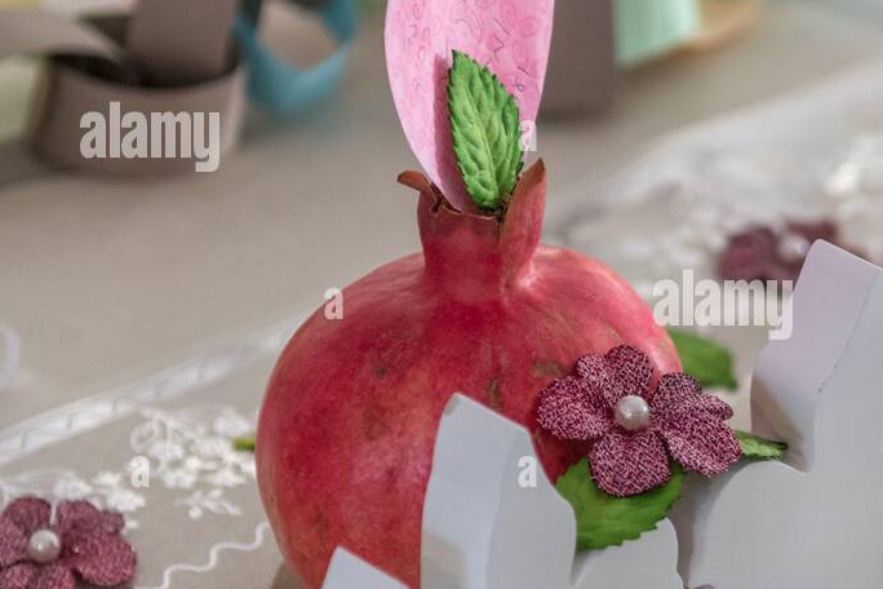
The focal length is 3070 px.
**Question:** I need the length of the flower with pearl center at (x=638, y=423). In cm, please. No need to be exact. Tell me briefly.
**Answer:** It's 4 cm long.

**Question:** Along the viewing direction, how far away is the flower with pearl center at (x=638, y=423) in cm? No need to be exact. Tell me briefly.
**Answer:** Looks like 64 cm.

